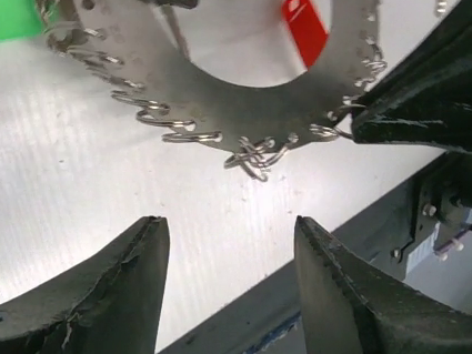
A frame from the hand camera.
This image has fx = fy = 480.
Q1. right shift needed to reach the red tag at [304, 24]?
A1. yes

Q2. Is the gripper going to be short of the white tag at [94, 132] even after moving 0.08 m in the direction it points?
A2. can't see any white tag

